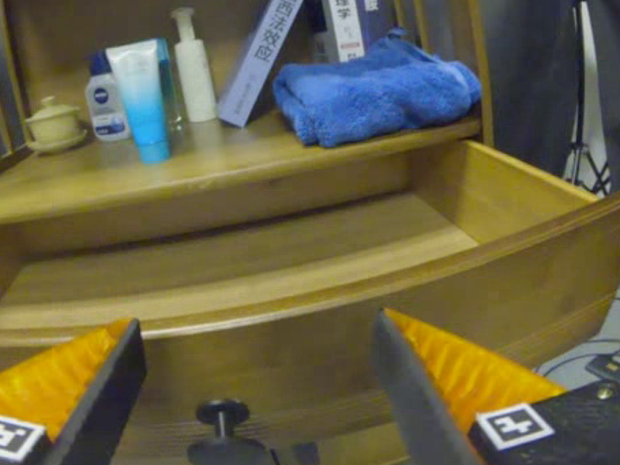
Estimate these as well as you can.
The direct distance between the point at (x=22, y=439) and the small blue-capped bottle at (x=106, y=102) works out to 55.9 cm.
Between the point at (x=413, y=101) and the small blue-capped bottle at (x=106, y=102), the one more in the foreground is the point at (x=413, y=101).
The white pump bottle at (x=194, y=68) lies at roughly 55.8 cm from the camera.
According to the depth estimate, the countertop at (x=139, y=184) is 34.5 cm from the camera.
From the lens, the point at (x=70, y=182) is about 38.1 cm away.
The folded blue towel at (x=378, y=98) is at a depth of 34.2 cm.
